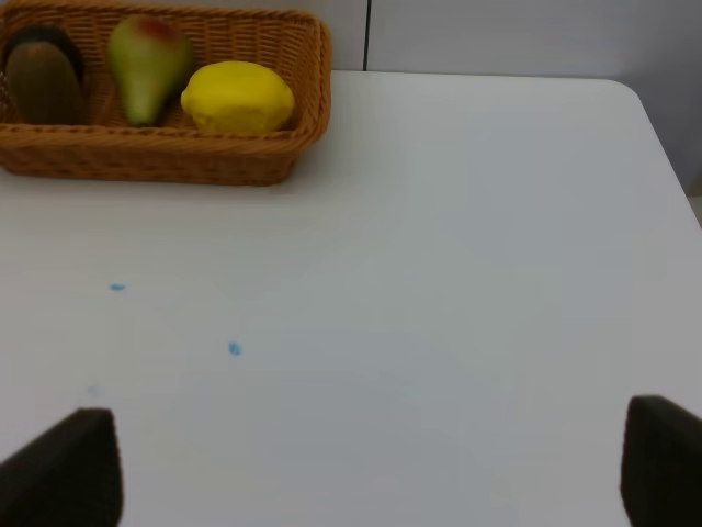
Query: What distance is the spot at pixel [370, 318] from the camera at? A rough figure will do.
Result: 0.47 m
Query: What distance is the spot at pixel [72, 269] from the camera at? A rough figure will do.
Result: 0.48 m
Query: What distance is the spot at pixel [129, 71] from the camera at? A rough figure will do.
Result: 0.55 m
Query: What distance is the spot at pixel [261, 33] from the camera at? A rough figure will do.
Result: 0.61 m
